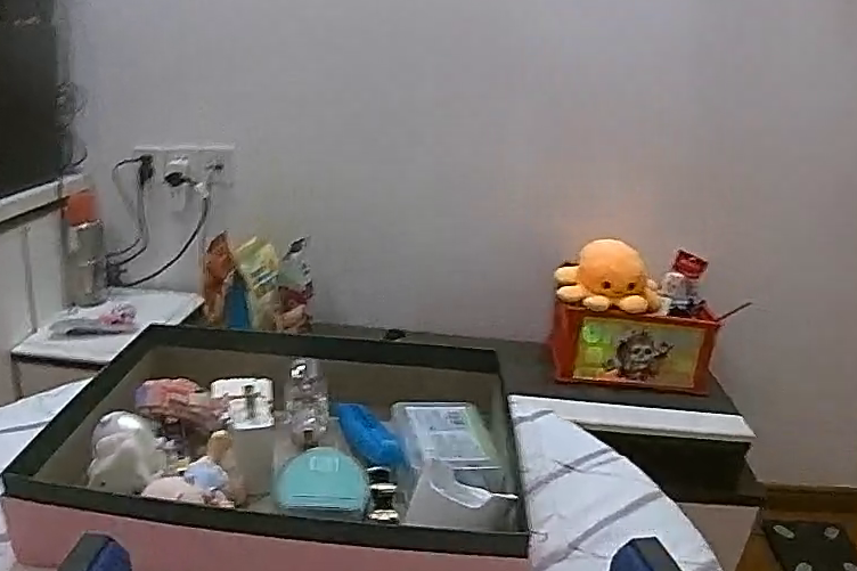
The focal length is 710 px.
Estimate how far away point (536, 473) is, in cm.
46.7
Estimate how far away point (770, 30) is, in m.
1.21
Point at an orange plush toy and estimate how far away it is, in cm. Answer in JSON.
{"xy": [610, 277], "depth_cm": 128.1}
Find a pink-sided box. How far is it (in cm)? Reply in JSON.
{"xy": [255, 555], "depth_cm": 33.1}
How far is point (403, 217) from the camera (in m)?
1.49
